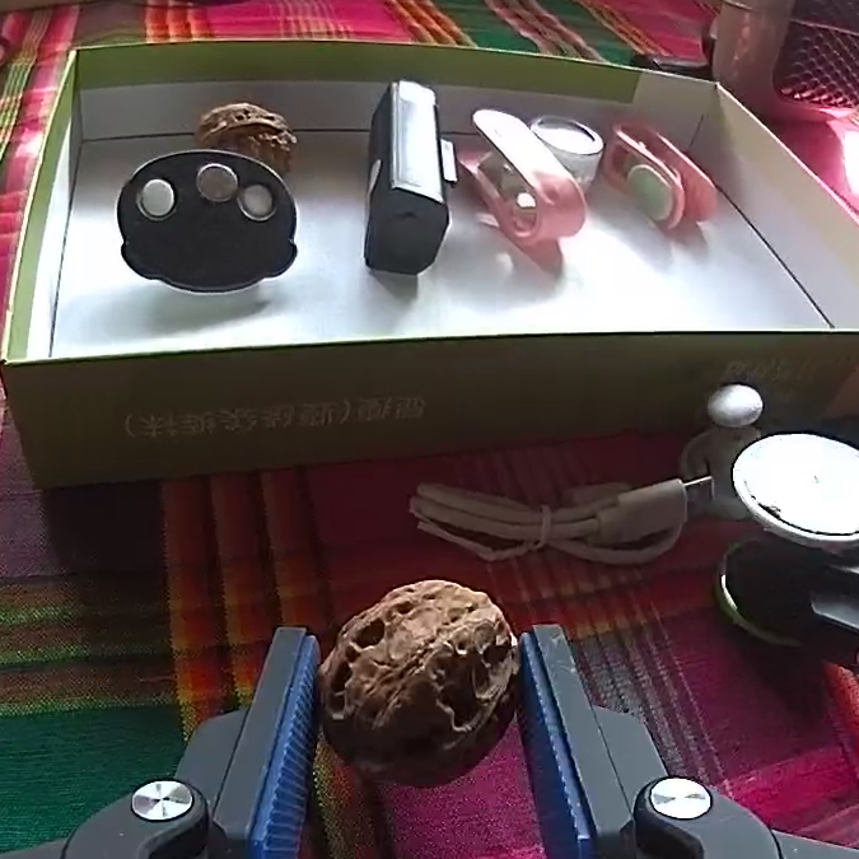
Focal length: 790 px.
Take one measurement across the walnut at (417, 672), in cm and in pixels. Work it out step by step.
Actual size ~ 3.1 cm
Endpoints: (407, 785), (427, 580)
Size in pixels = sqrt((427 - 407)**2 + (785 - 580)**2) = 206 px
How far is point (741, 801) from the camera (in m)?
0.130
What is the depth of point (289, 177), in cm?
23.2
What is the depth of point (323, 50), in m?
0.230
